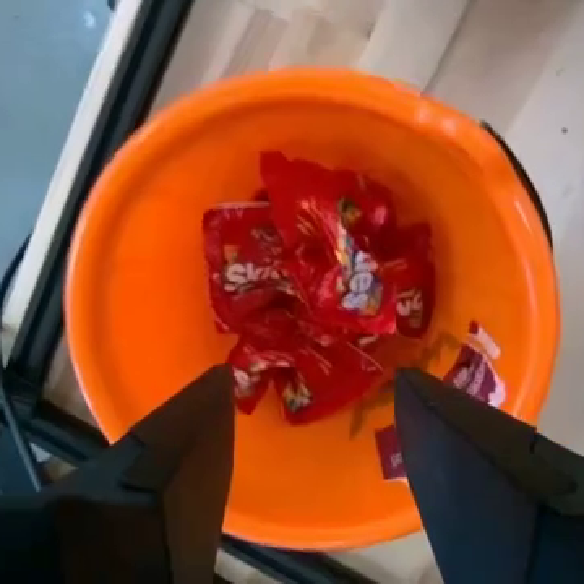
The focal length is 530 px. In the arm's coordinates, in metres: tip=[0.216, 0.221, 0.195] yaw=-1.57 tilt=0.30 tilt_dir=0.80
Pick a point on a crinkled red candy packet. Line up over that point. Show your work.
Crinkled red candy packet: pixel (320, 270)
Where the gripper would land: (353, 304)
Offset right in the picture ≈ -0.014 m
Offset up in the picture ≈ 0.014 m
Picture right, in the arm's axes = (cos(yaw), sin(yaw)) = (cos(-1.57), sin(-1.57)) = (0.001, -1.000)
Picture up, in the arm's axes = (-sin(yaw), cos(yaw)) = (1.000, 0.001)
Move = offset right × picture right + offset up × picture up = -0.014 × (0.001, -1.000) + 0.014 × (1.000, 0.001) = (0.014, 0.014) m
Goal = tip + move = (0.216, 0.221) + (0.014, 0.014) = (0.230, 0.235) m
Distance to move = √(0.014² + 0.014²) = 0.01980 m
Lined up before moving (within 0.02 m)? 0.01980 < 0.02, so yes
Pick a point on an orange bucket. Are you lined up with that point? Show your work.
Orange bucket: pixel (313, 500)
Where the gripper would land: (353, 304)
Offset right in the picture ≈ -0.012 m
Offset up in the picture ≈ -0.073 m
Picture right, in the arm's axes = (cos(yaw), sin(yaw)) = (cos(-1.57), sin(-1.57)) = (0.001, -1.000)
Picture up, in the arm's axes = (-sin(yaw), cos(yaw)) = (1.000, 0.001)
Move = offset right × picture right + offset up × picture up = -0.012 × (0.001, -1.000) + (-0.073) × (1.000, 0.001) = (-0.073, 0.012) m
Goal = tip + move = (0.216, 0.221) + (-0.073, 0.012) = (0.143, 0.233) m
Distance to move = √((-0.073)² + 0.012²) = 0.074 m
Lined up (within 0.02 m)? 0.074 ≥ 0.02, so no
